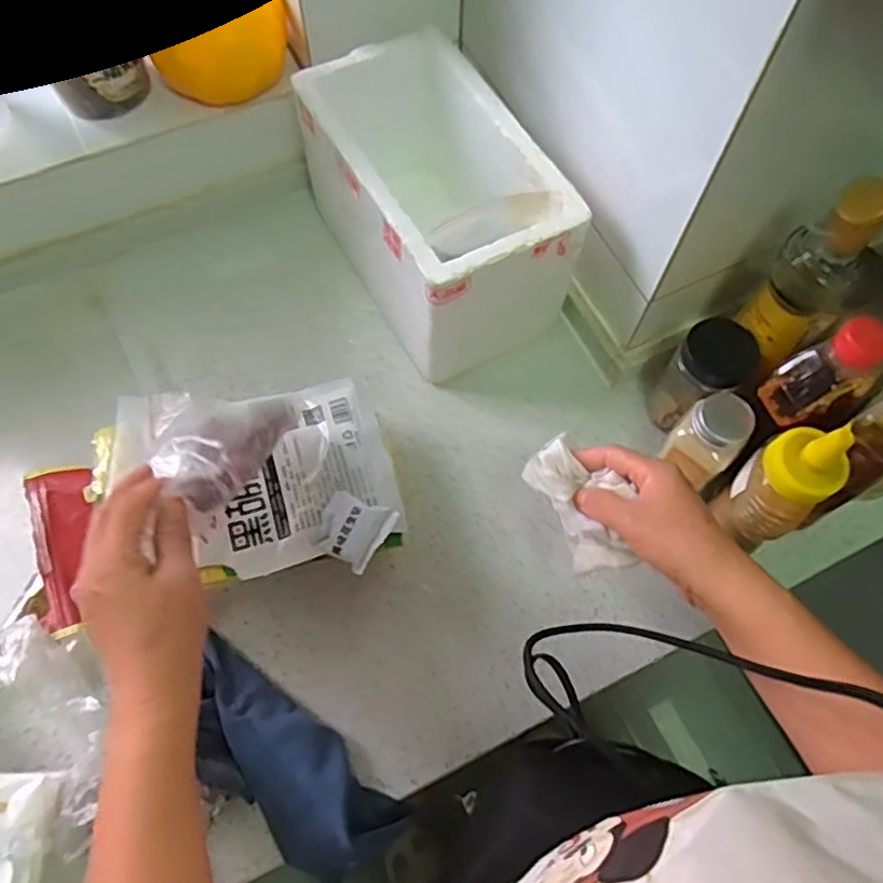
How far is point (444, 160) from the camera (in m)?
0.57
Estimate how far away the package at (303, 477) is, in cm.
54.9
